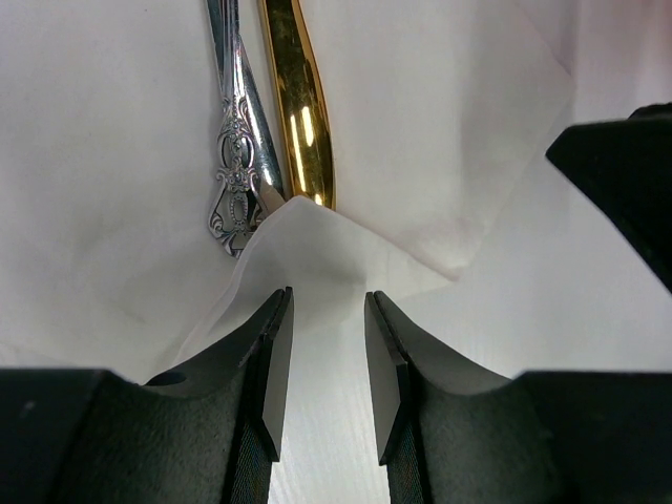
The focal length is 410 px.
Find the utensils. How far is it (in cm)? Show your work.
Pixel: (297, 105)
Endpoints: (280, 107), (323, 100)
Size in pixels = √((323 - 280)² + (107 - 100)²) = 44 px
True size ≈ 1.5 cm
Distance from the camera = focal length × true size / size in pixels = 410 × 1.5 / 44 = 14.0 cm
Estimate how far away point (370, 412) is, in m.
0.192
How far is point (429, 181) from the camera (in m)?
0.172
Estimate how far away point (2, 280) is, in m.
0.120
